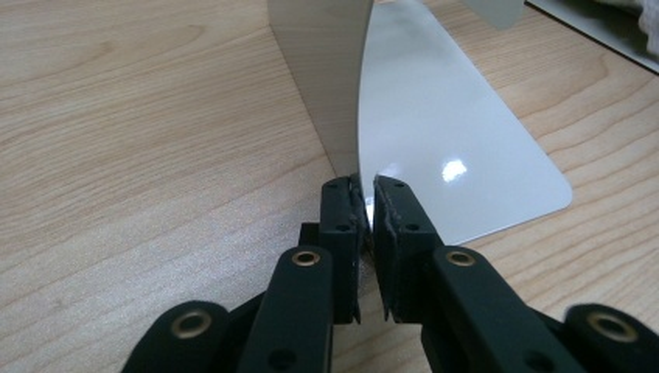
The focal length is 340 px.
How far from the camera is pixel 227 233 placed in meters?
0.11

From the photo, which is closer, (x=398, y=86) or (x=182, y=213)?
(x=182, y=213)

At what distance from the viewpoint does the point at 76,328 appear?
93 millimetres

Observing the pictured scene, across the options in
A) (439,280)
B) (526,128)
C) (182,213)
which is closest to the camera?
(439,280)

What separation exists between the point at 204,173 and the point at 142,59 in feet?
0.23

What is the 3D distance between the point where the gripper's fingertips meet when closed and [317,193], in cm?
1.6

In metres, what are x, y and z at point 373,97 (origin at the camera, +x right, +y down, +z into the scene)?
(0.019, -0.039, 0.148)

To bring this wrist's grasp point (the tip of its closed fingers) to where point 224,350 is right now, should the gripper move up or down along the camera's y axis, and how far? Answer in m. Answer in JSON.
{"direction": "down", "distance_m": 0.019}

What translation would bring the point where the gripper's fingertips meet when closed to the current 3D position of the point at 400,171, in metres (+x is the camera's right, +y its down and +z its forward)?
(0.015, -0.013, 0.007)

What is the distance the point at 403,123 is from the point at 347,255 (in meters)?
0.08

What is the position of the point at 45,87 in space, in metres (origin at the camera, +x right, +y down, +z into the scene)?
(-0.117, -0.041, 0.138)

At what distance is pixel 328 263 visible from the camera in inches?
2.64

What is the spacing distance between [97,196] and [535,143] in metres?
0.17

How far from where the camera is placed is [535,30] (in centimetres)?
18.4

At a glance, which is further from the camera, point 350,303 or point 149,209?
point 149,209

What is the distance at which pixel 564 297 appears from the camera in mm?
107

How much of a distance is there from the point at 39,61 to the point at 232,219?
0.390ft

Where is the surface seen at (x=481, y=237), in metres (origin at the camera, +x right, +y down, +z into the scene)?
(0.052, 0.017, 0.116)

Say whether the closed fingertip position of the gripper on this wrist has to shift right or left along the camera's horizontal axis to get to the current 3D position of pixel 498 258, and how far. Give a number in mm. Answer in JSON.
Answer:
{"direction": "right", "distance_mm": 47}

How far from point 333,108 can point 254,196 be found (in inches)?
1.68

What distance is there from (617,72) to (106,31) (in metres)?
0.25

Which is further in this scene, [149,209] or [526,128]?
[526,128]

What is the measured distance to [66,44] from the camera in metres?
0.15

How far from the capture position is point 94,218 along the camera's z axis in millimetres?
110

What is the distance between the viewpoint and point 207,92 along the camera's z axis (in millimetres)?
143

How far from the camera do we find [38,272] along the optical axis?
0.328 feet

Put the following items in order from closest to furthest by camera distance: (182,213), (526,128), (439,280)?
(439,280)
(182,213)
(526,128)
